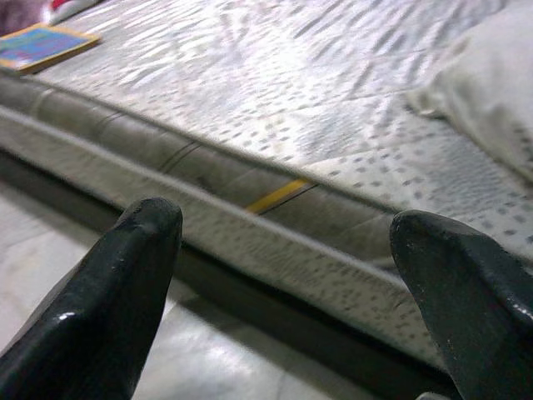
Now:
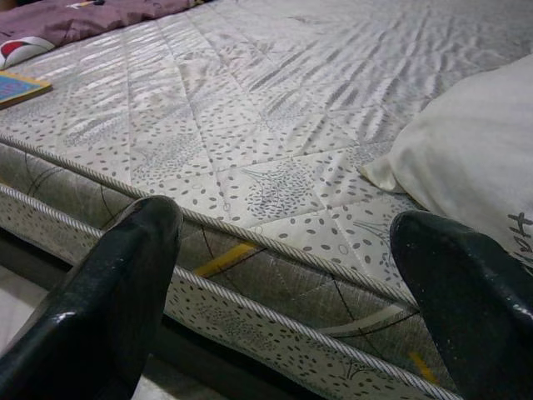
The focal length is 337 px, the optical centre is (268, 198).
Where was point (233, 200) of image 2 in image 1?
[283, 142]
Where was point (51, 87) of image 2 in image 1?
[99, 40]
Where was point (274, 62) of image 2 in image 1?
[316, 9]
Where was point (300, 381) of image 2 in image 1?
[341, 316]
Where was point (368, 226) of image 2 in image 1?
[418, 165]
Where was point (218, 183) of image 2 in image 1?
[268, 126]
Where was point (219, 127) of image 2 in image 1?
[265, 75]
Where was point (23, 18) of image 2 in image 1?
out of view
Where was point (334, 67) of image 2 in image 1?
[380, 12]
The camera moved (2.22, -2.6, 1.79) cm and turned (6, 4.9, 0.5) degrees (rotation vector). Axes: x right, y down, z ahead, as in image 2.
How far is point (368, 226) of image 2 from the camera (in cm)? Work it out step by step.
Match in image 1: (418, 165)
Lens distortion: small
With the camera's turn undone = (418, 165) rotated by (-6, -4.9, -0.5) degrees = (384, 200)
Shift in y = 200 - 226 = -26 px
Pixels from centre = 200 - 198 = 2 px
Depth = (focal length * move down - pixels from centre * move ahead) / shift = (337 * (-2.6) - 2 * 1.79) / (-26) = (-876.2 - 3.58) / (-26) = -879.78 / (-26) = 33.8 cm
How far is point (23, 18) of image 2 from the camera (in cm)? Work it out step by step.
Match in image 1: out of view, so can't triangulate
Estimated depth: about 88.8 cm
